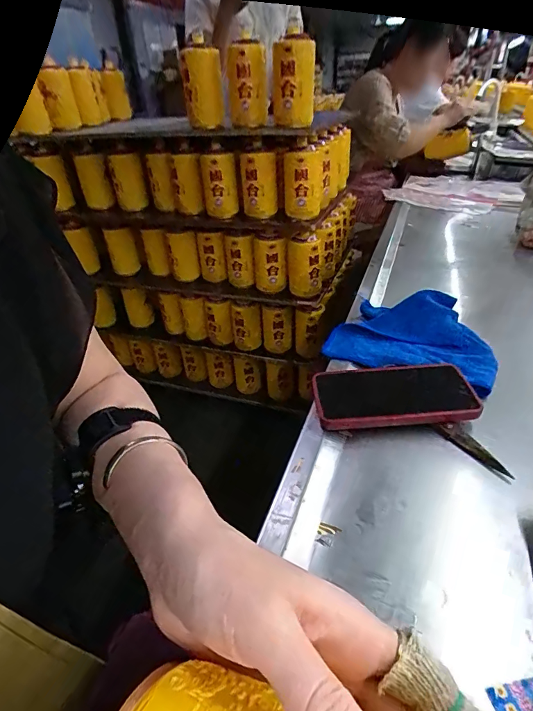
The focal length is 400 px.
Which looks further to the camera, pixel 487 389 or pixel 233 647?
pixel 487 389

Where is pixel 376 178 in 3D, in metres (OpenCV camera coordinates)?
(0.403, -0.646, 1.464)

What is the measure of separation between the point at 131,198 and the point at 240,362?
1.898 feet

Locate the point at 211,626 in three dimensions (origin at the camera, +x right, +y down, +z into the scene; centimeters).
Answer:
(-2.1, 10.1, 15.0)

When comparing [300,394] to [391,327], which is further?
[300,394]

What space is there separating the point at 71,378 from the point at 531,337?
4.444 ft

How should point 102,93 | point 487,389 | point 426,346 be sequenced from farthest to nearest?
1. point 102,93
2. point 426,346
3. point 487,389

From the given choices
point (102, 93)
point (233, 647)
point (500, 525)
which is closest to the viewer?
point (233, 647)

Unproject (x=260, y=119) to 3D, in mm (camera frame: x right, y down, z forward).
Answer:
(-13, -524, 888)

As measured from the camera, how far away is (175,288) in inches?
48.67

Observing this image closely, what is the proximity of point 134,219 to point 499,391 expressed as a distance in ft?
4.515

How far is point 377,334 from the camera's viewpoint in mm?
556

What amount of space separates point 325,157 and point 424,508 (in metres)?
0.797

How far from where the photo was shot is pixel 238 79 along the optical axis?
84.6 centimetres

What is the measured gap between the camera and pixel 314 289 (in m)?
1.062

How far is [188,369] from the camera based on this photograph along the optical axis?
4.691ft

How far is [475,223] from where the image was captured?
3.542ft

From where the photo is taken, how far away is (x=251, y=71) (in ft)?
2.736

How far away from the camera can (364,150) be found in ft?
4.713

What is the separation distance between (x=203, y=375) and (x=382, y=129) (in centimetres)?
100.3

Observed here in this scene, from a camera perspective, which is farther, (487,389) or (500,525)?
(500,525)

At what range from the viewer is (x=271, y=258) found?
3.459 ft

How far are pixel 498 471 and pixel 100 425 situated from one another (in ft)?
1.163
